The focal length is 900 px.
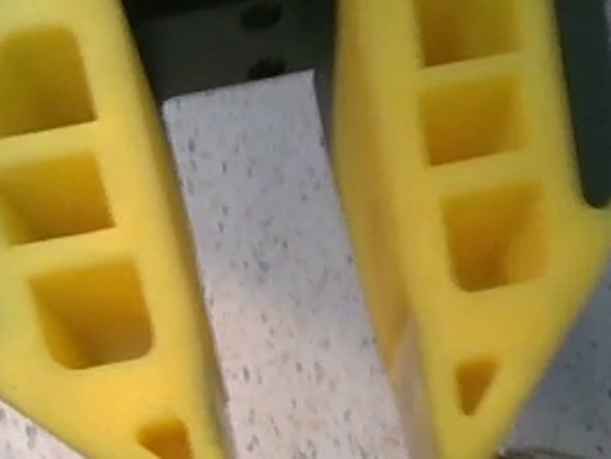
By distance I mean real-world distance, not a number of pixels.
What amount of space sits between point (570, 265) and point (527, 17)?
26 millimetres

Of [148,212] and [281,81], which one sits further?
[281,81]

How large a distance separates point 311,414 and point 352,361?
27 mm

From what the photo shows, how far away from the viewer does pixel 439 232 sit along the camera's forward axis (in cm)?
9.3

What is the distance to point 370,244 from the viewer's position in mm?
117

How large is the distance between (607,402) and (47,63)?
29.4cm

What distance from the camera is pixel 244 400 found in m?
0.329

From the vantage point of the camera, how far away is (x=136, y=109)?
92mm

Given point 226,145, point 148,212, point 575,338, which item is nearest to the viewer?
point 148,212

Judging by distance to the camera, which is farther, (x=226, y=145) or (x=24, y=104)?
(x=226, y=145)

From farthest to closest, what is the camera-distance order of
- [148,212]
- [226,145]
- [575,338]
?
[226,145]
[575,338]
[148,212]

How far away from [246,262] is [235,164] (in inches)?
1.98

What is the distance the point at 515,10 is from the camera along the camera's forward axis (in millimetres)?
96

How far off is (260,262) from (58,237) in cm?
26.4

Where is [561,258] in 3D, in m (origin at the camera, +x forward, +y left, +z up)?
(0.095, -0.027, -0.003)

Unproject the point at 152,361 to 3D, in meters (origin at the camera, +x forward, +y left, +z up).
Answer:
(0.090, 0.015, -0.013)

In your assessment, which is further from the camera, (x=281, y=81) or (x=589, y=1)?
(x=281, y=81)

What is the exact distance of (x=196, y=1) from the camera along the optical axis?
13.3 cm

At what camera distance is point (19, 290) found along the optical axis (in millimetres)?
89

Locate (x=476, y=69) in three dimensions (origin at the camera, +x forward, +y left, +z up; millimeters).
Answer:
(94, -18, 16)

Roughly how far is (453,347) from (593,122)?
2.8 centimetres

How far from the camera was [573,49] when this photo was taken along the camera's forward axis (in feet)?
0.315

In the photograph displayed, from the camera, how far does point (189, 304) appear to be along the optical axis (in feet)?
0.300
